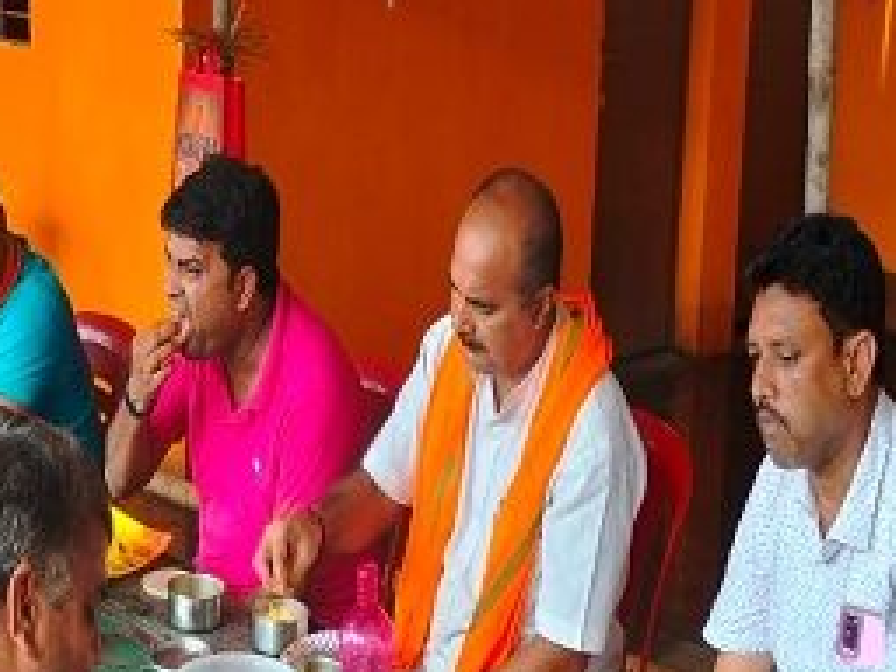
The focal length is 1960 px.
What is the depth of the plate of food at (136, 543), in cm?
360.5
